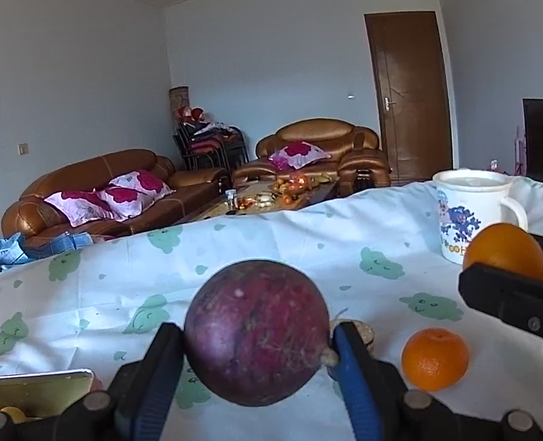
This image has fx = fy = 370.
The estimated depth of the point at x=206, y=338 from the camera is 10.2 centimetres.
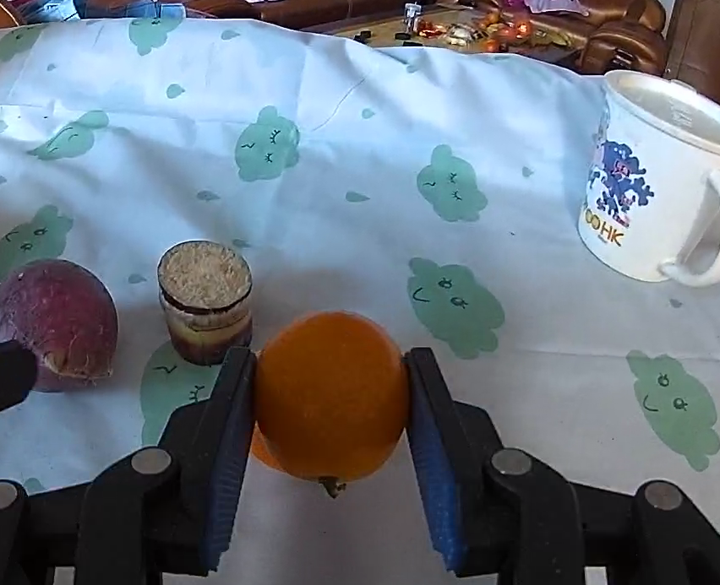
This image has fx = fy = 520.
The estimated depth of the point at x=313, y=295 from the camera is 23.1 centimetres.
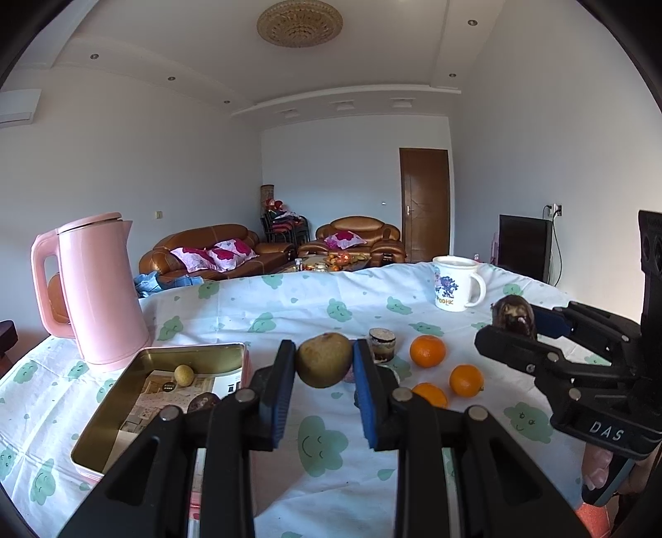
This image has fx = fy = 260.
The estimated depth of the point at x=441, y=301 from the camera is 46.5 centimetres.
